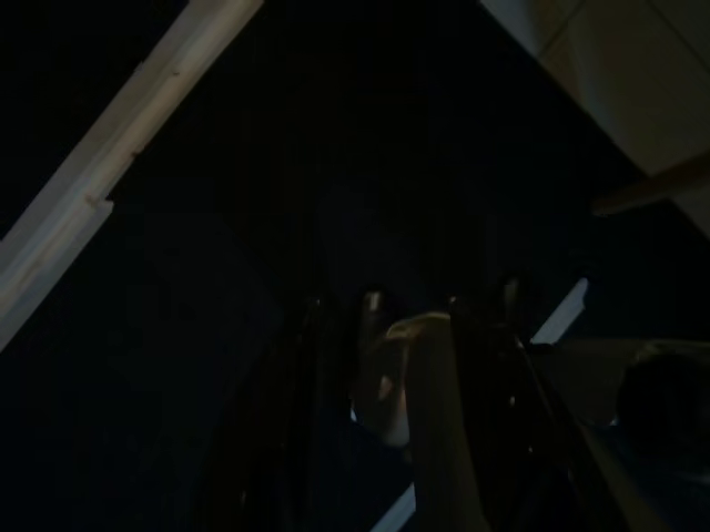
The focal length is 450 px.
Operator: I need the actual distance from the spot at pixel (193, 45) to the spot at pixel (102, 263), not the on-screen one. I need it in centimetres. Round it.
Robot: 32 cm
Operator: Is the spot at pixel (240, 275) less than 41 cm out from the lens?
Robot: No
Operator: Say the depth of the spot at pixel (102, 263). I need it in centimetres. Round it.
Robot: 62 cm
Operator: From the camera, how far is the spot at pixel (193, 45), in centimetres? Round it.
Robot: 61 cm
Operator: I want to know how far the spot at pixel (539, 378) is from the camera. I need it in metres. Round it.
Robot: 0.08 m
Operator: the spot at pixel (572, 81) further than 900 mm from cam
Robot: No
